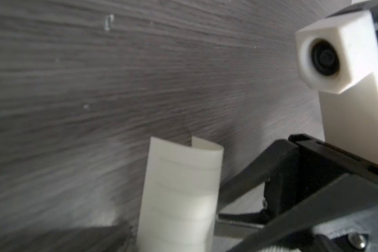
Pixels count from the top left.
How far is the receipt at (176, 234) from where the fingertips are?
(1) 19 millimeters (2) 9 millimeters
(1) 19 millimeters

